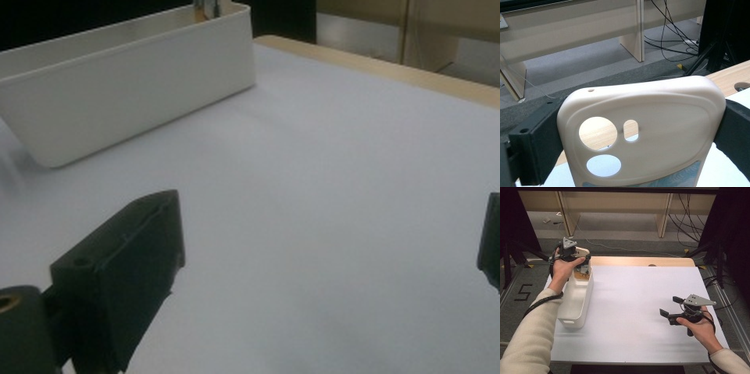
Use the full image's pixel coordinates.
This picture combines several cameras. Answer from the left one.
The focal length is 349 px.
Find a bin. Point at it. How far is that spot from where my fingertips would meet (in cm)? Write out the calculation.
Where the fingertips would meet: at (325, 203), depth ~ 11.2 cm
Bin: at (119, 88), depth ~ 34.4 cm
Forward = object depth - fingertip depth = 34.4 - 11.2 = 23.2 cm
Right of the fingertips ~ -18.7 cm
Down from the fingertips ~ -10.1 cm
Total distance = sqrt(forward**2 + right**2 + down**2) = sqrt(23.2**2 + (-18.7)**2 + (-10.1)**2) = 31.5 cm
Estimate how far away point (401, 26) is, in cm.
173.1
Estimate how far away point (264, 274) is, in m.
0.227
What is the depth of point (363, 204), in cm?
27.0
